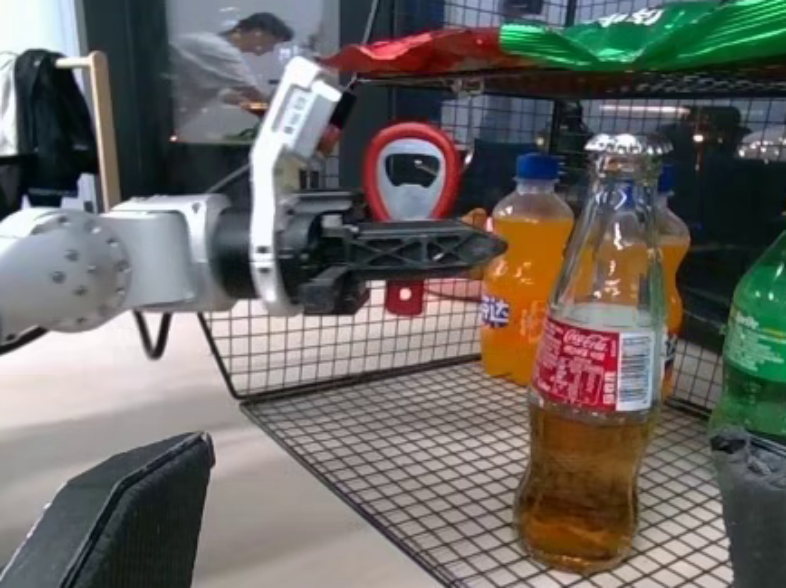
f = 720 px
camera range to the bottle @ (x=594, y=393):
28 centimetres
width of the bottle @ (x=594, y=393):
5 centimetres
